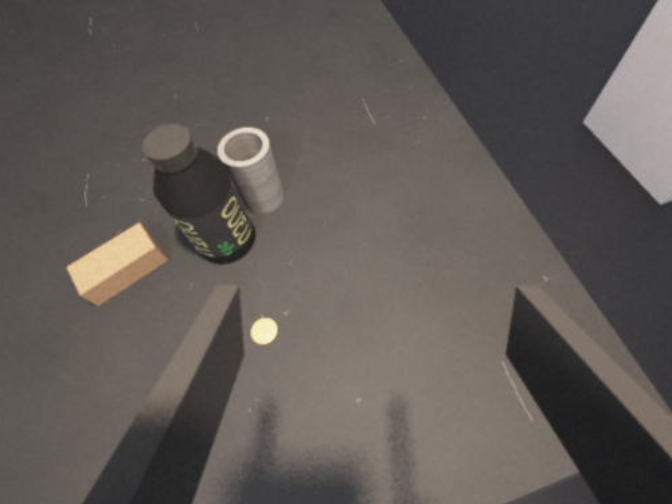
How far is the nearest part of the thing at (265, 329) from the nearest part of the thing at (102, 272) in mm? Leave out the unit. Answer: 102
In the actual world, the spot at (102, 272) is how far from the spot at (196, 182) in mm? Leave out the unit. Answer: 127
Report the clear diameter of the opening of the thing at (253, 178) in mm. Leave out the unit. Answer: 32
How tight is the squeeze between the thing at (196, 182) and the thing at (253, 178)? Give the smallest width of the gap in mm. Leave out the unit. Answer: 5
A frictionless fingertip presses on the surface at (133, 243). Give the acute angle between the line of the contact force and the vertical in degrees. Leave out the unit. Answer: 0
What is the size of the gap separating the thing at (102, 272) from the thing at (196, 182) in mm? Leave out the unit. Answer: 27
